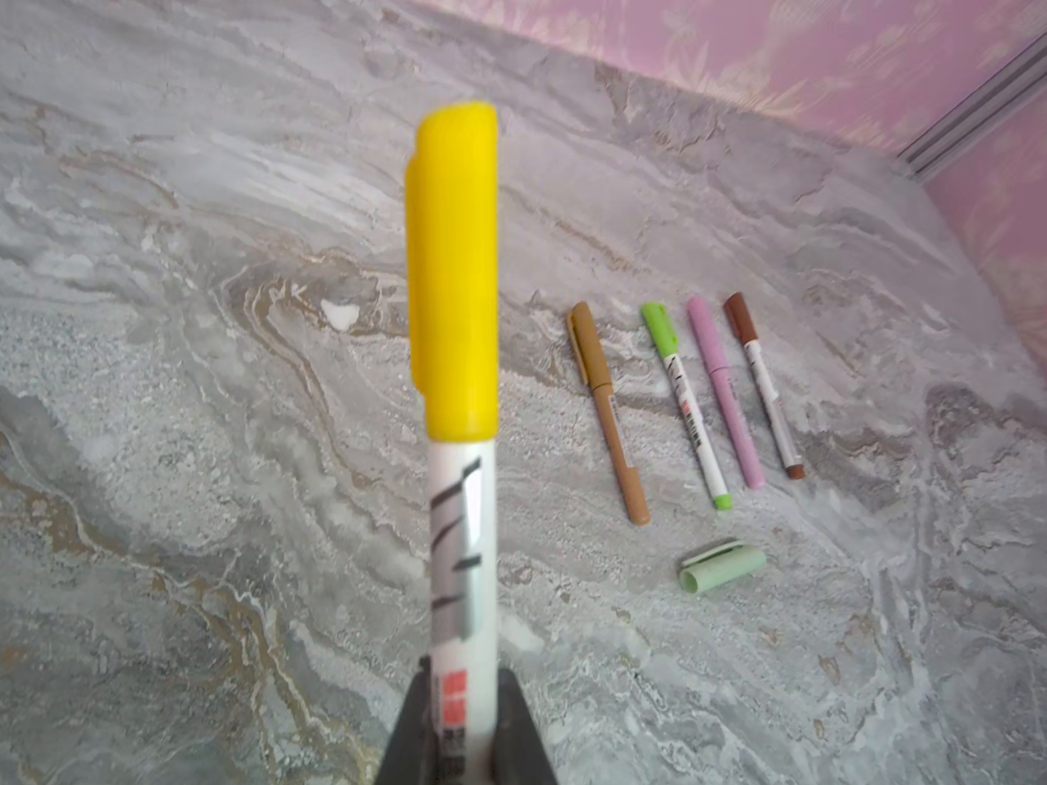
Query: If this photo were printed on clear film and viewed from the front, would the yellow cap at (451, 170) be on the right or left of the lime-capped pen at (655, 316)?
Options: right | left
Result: left
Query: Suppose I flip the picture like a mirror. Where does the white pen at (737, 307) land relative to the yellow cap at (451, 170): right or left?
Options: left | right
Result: left
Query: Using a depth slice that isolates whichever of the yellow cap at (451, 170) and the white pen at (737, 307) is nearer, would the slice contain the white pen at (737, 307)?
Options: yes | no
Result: no
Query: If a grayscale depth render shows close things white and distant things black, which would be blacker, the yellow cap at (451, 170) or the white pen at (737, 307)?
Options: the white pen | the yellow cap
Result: the white pen
